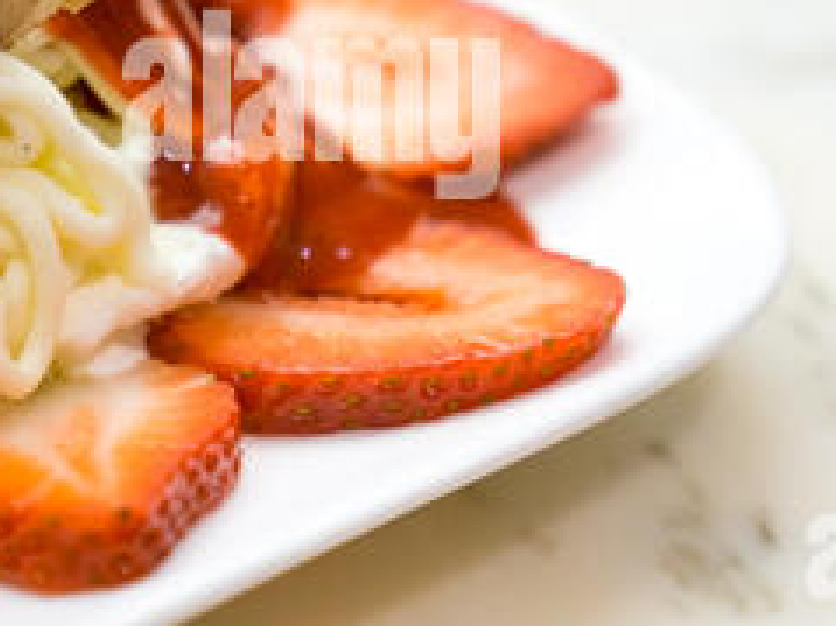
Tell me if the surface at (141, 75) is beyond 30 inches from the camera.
no
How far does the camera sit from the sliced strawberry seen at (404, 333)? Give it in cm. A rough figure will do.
The depth is 30 centimeters.
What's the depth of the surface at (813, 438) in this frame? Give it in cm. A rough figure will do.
Roughly 32 centimeters.
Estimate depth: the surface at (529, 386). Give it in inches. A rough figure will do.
Around 12 inches.
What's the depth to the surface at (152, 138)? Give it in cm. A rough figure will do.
The surface at (152, 138) sits about 31 centimeters away.
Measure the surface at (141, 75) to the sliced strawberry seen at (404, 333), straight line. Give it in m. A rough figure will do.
0.03 meters or so.
